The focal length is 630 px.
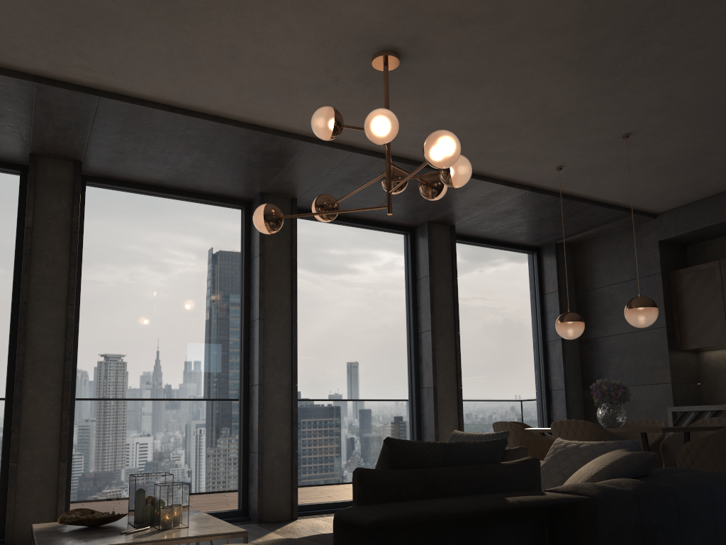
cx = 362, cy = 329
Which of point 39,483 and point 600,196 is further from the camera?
point 600,196

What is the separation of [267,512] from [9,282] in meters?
2.86

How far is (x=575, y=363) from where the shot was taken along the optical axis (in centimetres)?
765

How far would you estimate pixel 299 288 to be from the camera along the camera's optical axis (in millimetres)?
6278

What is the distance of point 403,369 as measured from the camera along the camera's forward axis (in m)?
6.75

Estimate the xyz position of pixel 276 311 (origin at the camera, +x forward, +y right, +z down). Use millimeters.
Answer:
(5833, -803, -175)

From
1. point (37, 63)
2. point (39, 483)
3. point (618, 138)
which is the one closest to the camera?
point (37, 63)

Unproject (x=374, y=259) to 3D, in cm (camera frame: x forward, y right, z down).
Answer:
(677, 13, -76)

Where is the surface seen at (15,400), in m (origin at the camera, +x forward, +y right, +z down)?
(4.68, -2.59, 0.53)

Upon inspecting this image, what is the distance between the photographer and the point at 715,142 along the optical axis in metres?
5.13

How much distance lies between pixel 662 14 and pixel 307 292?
3.85 metres

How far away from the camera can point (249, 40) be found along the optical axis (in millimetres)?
3652

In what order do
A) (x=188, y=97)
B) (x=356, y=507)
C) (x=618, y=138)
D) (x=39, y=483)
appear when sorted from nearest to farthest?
(x=356, y=507) < (x=188, y=97) < (x=39, y=483) < (x=618, y=138)

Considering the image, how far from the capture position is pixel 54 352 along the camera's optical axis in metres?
4.88

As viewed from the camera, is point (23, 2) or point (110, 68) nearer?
point (23, 2)

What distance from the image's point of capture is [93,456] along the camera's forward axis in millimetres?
5150

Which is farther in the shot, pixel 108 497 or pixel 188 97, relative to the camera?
pixel 108 497

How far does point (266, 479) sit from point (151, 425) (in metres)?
1.10

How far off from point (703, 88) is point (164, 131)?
12.5 feet

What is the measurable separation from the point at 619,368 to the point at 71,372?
5.71 metres

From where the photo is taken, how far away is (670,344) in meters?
6.70

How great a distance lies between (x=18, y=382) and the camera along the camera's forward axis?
185 inches

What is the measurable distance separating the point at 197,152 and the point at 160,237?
1020 millimetres
